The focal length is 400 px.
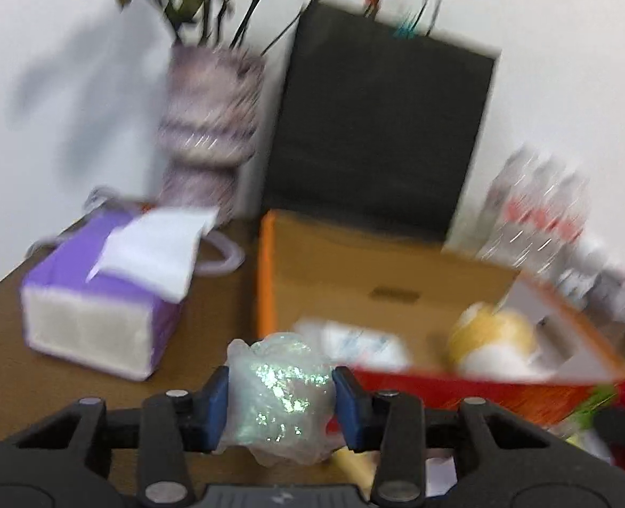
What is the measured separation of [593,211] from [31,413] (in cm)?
88.0

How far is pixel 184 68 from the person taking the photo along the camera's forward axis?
424mm

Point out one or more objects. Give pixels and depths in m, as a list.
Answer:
- crumpled iridescent wrapper [278,408]: 0.127 m
- purple tissue pack [105,304]: 0.223 m

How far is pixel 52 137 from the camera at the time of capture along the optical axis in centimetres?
55.8

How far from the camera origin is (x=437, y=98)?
1.512 feet

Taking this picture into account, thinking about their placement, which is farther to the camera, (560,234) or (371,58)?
(560,234)

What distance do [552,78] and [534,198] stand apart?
219 mm

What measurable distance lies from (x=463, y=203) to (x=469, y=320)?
1.121 ft

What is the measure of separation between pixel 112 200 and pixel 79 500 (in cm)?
53.1

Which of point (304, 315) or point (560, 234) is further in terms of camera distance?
point (560, 234)

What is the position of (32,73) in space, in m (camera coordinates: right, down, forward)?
(-0.473, -0.324, 0.511)

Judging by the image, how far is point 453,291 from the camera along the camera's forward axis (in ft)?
1.54

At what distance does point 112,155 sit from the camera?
0.58 metres

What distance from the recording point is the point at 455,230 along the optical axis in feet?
2.02

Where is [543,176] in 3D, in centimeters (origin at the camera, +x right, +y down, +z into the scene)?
(39.5, -13.7, 59.0)

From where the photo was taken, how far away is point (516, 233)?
0.60 meters

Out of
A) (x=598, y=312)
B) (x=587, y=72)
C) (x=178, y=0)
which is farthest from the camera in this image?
(x=598, y=312)

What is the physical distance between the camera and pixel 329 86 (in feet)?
1.49
